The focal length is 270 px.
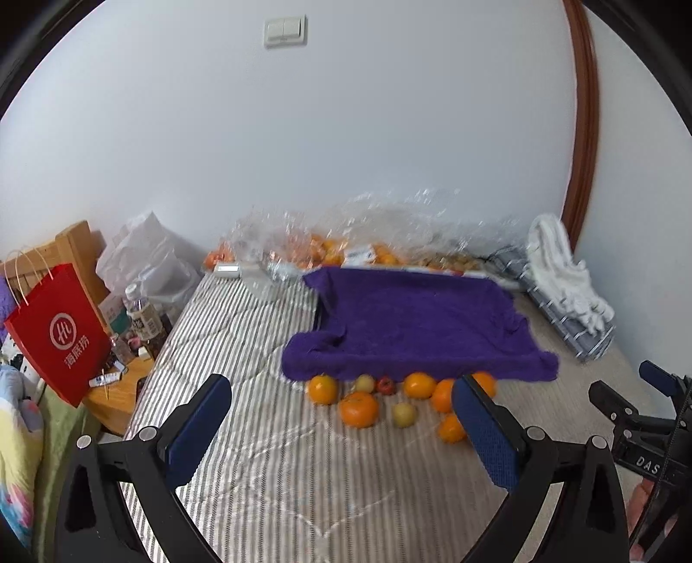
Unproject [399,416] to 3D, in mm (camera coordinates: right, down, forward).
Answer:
(60, 123, 255)

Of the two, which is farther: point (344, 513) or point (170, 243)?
point (170, 243)

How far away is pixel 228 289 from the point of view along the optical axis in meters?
0.460

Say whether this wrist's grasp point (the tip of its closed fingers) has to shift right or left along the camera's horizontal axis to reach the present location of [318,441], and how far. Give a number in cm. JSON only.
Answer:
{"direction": "left", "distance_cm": 2.5}

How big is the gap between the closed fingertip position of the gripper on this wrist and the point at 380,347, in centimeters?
23.0

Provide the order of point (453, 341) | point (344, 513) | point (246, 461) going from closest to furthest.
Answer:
point (344, 513)
point (246, 461)
point (453, 341)

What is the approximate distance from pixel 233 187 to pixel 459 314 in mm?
531

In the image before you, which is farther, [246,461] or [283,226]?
[283,226]

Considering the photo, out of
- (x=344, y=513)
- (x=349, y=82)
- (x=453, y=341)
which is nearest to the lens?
(x=344, y=513)

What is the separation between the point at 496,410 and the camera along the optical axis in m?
0.076

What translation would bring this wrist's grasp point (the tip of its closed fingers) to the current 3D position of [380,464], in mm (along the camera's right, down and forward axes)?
(38, 130, 96)

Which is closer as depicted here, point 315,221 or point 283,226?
point 283,226

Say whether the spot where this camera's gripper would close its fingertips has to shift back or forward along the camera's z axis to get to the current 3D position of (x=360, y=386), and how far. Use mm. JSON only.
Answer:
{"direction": "forward", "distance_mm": 159}

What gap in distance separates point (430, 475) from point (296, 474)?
0.133 meters

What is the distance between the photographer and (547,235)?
425 millimetres

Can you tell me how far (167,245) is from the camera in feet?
1.569

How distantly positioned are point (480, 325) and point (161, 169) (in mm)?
756

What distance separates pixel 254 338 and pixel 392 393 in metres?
0.206

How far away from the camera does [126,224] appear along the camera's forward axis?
1.744 feet

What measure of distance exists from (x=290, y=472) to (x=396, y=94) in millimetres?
645

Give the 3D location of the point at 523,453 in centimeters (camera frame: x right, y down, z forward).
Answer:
(5.4, 4.6, 5.6)

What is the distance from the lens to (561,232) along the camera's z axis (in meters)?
0.399

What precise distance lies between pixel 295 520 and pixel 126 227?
76.0 cm

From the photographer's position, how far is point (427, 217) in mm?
511

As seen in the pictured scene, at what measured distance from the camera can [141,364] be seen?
0.482 meters

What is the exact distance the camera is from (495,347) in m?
0.352

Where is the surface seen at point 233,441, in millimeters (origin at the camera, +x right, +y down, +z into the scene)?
(-116, 151, 237)
